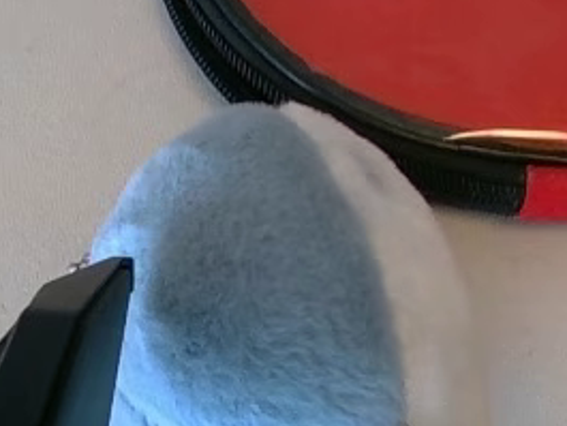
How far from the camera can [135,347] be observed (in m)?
0.135

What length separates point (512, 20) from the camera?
21.9 cm

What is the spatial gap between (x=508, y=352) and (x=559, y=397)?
15 mm

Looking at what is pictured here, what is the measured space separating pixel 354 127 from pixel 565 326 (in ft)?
0.224

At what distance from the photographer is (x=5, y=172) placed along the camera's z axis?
0.209m

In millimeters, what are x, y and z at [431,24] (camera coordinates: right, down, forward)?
(38, -48, 220)

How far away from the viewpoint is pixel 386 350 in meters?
0.122

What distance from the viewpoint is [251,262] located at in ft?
0.430

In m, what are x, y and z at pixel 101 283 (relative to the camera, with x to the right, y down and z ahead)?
(-0.024, 0.009, 0.112)

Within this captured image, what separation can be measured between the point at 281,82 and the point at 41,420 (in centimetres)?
13.3

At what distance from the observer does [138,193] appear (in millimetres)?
144

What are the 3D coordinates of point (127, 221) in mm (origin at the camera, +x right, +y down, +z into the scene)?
(-26, 2, 144)

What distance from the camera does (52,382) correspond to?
9.0 centimetres

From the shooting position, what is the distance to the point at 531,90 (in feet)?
0.689

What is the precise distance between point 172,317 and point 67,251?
0.242ft

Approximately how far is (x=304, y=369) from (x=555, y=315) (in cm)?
9.6

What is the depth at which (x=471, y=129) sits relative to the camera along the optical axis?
0.205 meters
